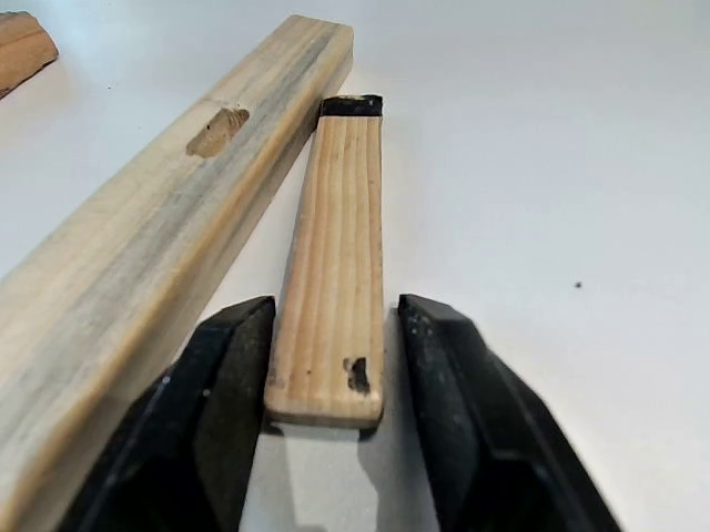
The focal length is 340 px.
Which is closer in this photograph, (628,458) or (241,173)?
(628,458)

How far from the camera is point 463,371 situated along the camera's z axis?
63mm

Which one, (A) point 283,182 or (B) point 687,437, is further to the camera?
(A) point 283,182

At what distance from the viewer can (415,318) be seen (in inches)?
3.45

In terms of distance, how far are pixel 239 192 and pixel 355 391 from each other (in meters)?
0.070

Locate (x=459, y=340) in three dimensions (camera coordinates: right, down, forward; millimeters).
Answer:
(23, 11, 69)

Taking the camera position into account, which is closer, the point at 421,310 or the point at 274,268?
the point at 421,310

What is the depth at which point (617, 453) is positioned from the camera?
8.2 centimetres

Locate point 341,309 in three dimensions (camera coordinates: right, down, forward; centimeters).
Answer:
(-0.2, 0.7, 9.0)

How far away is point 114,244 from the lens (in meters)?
0.089

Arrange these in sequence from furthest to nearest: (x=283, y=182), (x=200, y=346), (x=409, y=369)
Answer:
(x=283, y=182)
(x=409, y=369)
(x=200, y=346)

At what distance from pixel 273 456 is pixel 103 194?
90 millimetres

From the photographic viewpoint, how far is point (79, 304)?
0.255 ft

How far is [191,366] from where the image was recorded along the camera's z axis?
2.49 inches

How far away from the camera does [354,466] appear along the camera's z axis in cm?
8.2

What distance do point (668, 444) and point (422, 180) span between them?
111 mm

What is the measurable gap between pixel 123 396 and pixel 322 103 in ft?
0.449

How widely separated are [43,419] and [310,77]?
147mm

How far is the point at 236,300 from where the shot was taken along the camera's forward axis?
106 mm

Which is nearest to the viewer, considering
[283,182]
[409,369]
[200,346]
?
[200,346]

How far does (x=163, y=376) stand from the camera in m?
0.062

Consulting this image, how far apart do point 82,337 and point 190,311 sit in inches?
0.98

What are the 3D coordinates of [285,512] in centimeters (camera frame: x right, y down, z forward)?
(-1.4, 5.1, 7.6)
